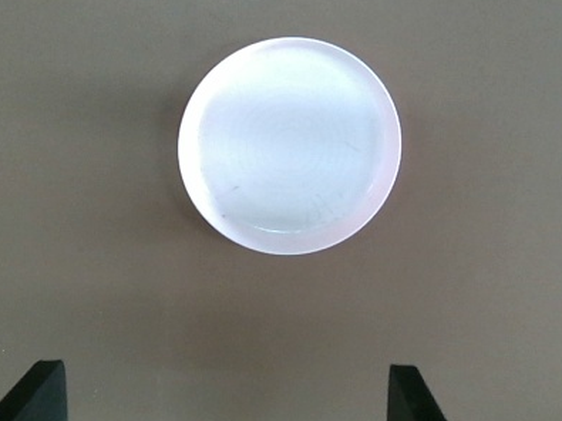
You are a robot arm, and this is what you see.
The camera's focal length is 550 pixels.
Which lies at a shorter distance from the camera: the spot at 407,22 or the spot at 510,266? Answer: spot at 407,22
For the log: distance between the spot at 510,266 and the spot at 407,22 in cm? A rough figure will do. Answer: 25
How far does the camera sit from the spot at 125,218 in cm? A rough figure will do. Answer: 48
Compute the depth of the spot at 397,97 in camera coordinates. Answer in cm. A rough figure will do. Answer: 46
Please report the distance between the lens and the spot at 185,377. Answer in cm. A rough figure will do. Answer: 54
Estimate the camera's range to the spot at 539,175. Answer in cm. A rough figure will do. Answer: 49
